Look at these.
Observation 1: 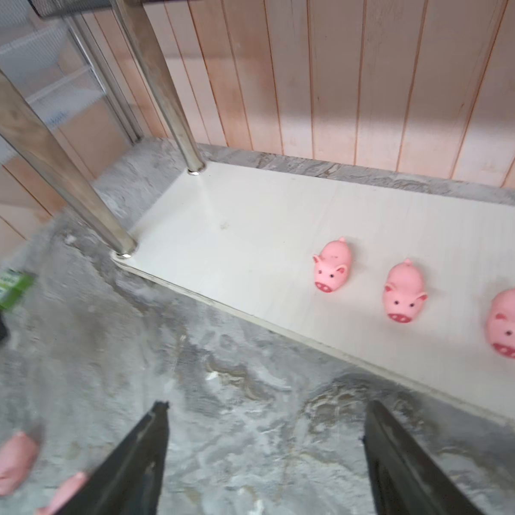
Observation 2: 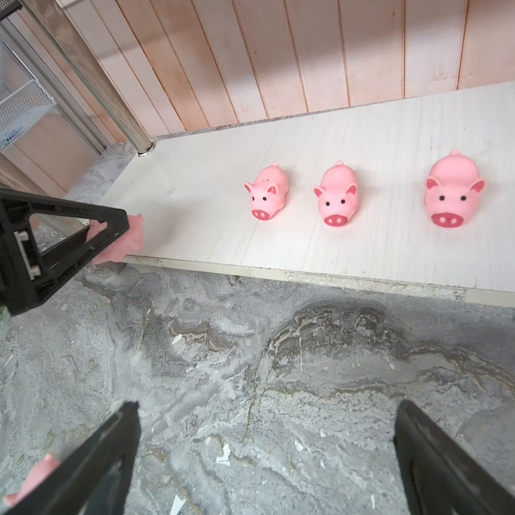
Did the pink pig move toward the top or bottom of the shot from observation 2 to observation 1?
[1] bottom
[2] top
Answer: [1]
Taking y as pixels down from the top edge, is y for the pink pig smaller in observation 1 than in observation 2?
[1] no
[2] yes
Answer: [1]
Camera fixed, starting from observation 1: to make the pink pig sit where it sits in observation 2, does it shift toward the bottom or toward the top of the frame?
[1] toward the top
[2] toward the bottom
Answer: [1]
